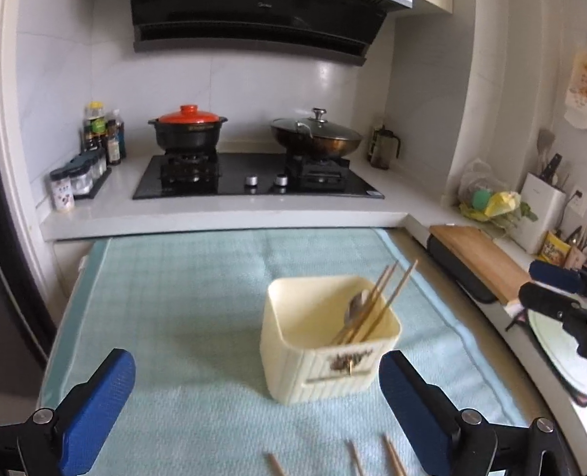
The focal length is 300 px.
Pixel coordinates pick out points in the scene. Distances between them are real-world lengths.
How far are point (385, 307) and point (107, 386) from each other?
0.381 metres

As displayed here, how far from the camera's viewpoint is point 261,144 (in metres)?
1.244

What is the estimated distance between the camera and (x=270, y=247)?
712 mm

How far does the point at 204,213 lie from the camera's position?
0.704 m

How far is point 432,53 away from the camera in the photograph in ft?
3.075

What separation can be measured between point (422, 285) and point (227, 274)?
0.457 metres

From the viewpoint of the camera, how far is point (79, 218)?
2.015 feet

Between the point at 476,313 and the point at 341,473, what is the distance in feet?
1.671

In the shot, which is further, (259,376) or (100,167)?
(100,167)

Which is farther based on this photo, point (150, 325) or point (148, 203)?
point (148, 203)

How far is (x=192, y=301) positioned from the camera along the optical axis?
0.527 m

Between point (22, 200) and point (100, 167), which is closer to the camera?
point (22, 200)

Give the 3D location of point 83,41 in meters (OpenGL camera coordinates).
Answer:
(-0.715, 0.750, -0.717)

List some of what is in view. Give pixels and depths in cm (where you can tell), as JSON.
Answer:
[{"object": "metal spoon", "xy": [358, 305], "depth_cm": 43.9}, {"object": "light blue towel", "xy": [185, 311], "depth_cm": 50.3}, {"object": "red-lidded pot", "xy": [187, 128], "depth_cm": 80.9}, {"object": "lidded wok", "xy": [315, 134]}, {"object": "gas hob", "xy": [258, 177]}, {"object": "wooden cutting board", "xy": [482, 256], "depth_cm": 68.2}]

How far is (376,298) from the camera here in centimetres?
42.2

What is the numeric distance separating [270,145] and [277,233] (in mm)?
627

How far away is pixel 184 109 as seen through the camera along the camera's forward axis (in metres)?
0.841

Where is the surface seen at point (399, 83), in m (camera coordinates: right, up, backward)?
(0.492, 0.699, -1.170)
